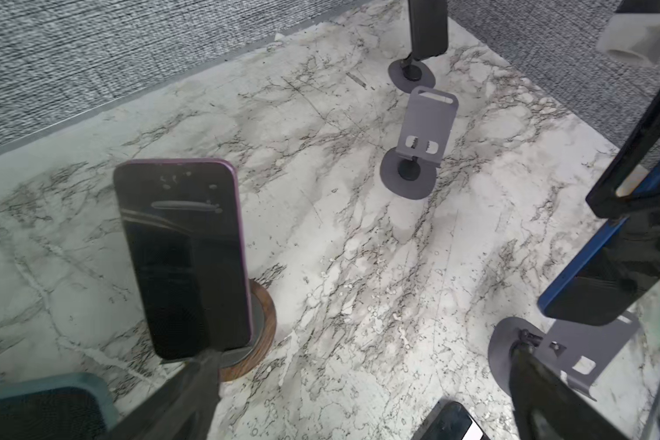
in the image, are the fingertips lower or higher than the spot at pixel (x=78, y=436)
higher
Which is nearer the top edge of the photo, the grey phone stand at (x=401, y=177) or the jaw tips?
the grey phone stand at (x=401, y=177)
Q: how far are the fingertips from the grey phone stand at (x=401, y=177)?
approx 32.9 centimeters
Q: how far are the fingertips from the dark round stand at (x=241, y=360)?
approx 23.8 centimeters
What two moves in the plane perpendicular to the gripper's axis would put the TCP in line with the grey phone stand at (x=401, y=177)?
5.9 centimeters to the right and 7.6 centimeters down
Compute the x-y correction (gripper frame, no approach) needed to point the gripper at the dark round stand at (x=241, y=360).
11.3 centimeters to the left and 17.0 centimeters down
